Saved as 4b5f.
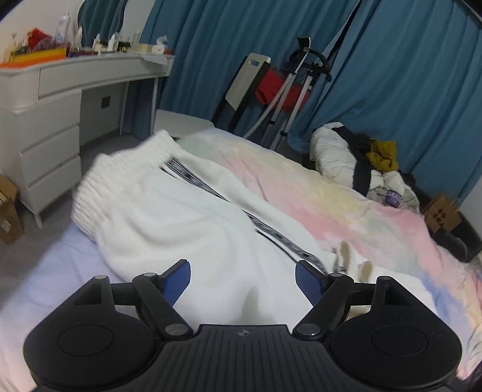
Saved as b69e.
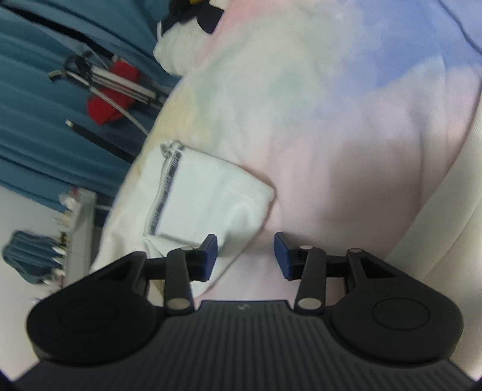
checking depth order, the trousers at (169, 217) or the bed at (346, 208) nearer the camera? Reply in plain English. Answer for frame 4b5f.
Of the trousers at (169, 217) and the bed at (346, 208), the shallower in depth is the trousers.
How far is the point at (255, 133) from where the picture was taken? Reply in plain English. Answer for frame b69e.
The z-distance from the camera to the point at (255, 133) is 0.197 m.
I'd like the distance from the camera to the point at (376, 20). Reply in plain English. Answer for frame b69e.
The point at (376, 20) is at a depth of 0.119 m.
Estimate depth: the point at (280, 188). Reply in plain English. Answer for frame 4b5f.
The point at (280, 188) sits 0.526 m from the camera.
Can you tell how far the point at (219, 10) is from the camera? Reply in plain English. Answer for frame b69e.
In camera coordinates, the point at (219, 10) has a depth of 0.641 m.
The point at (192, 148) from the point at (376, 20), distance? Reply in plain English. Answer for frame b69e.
The point at (192, 148) and the point at (376, 20) are 0.249 m apart.
